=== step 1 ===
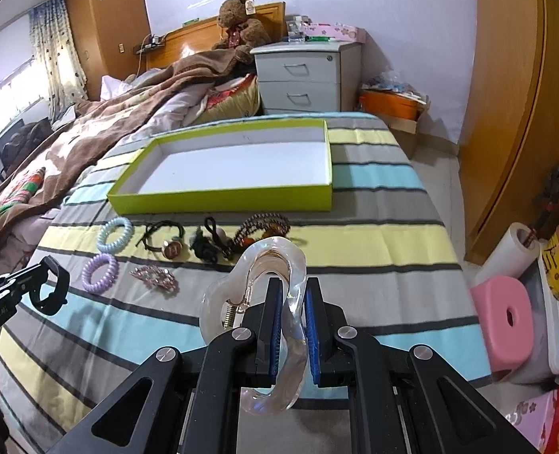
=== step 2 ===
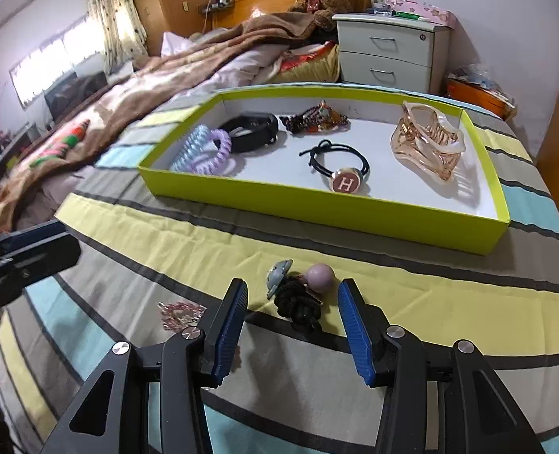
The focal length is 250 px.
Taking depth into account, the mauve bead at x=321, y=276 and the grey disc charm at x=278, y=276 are 2.1 cm apart.
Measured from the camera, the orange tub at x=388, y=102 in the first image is 97.0 cm away.
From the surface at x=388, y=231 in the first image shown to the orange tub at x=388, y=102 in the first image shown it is 105.2 cm.
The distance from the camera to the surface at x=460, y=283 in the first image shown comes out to 15.8 cm.
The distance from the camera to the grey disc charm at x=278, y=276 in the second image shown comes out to 11.6 cm.
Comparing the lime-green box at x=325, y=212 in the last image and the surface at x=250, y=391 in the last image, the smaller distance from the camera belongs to the surface at x=250, y=391 in the last image.
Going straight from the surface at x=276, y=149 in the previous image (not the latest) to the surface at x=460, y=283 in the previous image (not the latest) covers 27.4 cm.
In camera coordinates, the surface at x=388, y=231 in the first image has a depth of 20.7 cm.
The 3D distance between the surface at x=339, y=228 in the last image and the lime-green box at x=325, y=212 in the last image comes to 1.7 cm.
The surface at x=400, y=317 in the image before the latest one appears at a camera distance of 15.2 cm.
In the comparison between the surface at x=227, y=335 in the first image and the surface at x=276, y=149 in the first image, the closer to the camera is the surface at x=227, y=335 in the first image.
